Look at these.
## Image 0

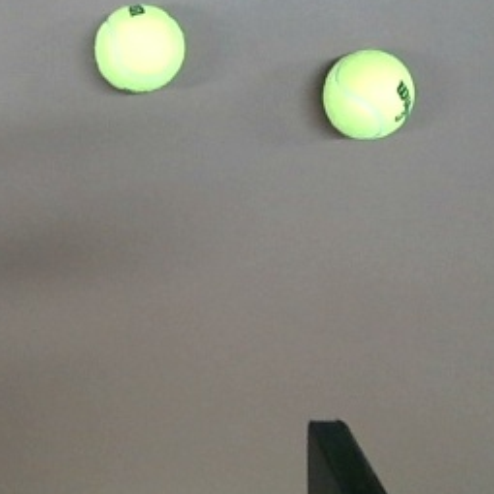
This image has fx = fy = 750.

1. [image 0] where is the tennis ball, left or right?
Left
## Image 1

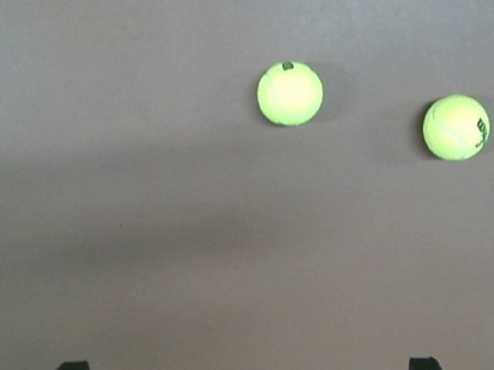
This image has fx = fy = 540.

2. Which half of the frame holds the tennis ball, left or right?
Right
